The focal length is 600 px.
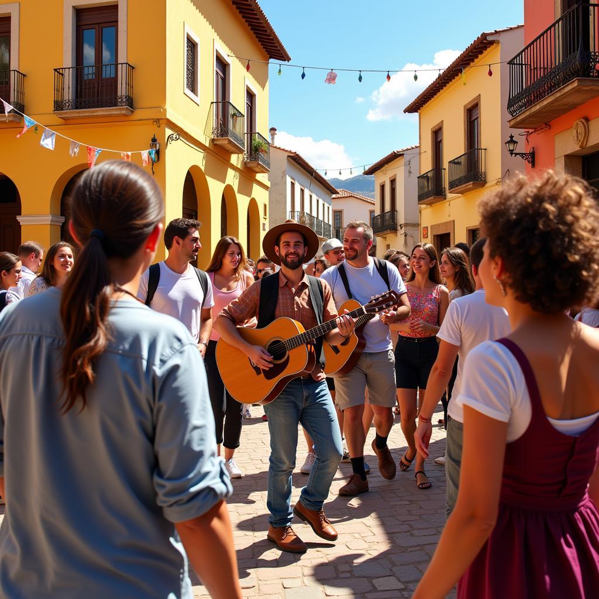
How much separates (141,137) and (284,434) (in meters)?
11.6

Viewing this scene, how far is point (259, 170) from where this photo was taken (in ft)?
65.3

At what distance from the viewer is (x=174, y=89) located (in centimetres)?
1415

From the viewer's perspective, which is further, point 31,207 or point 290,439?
point 31,207

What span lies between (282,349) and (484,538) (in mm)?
2632

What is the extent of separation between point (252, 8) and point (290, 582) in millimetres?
17663

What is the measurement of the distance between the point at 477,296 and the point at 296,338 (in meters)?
1.28

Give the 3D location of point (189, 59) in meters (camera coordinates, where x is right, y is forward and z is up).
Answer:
(-2.81, 15.28, 6.11)

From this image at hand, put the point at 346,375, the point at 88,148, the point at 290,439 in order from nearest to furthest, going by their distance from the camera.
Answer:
the point at 290,439
the point at 346,375
the point at 88,148

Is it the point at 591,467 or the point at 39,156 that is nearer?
the point at 591,467

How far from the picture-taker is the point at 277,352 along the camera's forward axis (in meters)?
4.12

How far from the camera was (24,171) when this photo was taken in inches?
573

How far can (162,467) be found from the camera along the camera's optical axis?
144cm

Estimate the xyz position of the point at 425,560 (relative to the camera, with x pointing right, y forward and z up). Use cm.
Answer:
(80, 379, -165)

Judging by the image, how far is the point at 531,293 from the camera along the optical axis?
1.56m

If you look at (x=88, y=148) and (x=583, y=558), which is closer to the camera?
(x=583, y=558)

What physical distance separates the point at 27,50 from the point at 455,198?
1398 cm

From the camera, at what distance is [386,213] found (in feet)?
109

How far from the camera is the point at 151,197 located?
61.4 inches

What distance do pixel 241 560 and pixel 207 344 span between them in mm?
2162

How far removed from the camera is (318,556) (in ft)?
12.7

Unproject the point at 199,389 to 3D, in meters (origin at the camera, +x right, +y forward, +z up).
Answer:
(-0.25, 1.48, -0.22)

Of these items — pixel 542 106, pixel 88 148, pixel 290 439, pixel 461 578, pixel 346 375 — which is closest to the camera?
pixel 461 578
